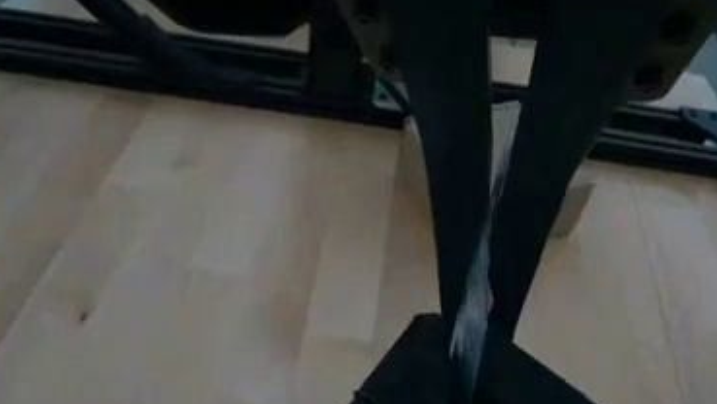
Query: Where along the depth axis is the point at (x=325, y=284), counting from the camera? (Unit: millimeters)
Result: About 422 millimeters
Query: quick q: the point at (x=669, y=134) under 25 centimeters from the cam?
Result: No
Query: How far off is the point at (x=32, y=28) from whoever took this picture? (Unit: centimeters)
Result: About 59.0 centimeters
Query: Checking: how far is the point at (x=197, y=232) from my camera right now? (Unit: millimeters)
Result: About 448 millimeters
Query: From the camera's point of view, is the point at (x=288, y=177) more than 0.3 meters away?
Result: Yes
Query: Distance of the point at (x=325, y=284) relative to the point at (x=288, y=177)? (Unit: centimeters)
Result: About 11.0 centimeters
